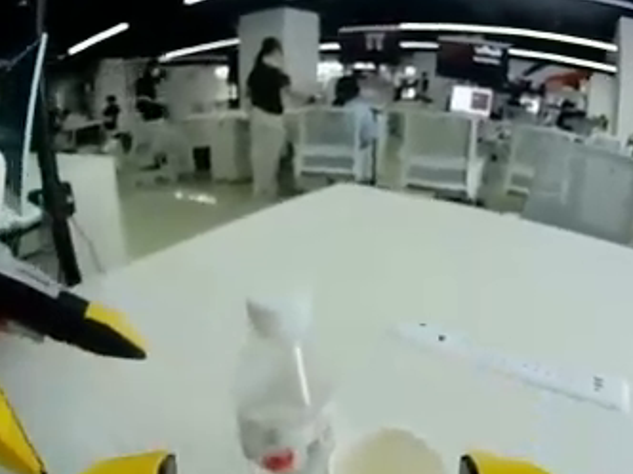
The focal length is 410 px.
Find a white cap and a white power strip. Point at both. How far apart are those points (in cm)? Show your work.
White cap: pixel (283, 316), depth ≈ 18.9 cm
White power strip: pixel (597, 389), depth ≈ 34.7 cm
Gap in the image plane ≈ 34.5 cm
Depth gap = 34.7 - 18.9 = 15.8 cm
Straight-line distance = √(gap in the image plane² + depth gap²) = √(34.5² + 15.8²) = 37.9 cm
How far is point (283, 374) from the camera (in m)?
0.20
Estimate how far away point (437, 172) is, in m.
2.46
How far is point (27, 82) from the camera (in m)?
0.40
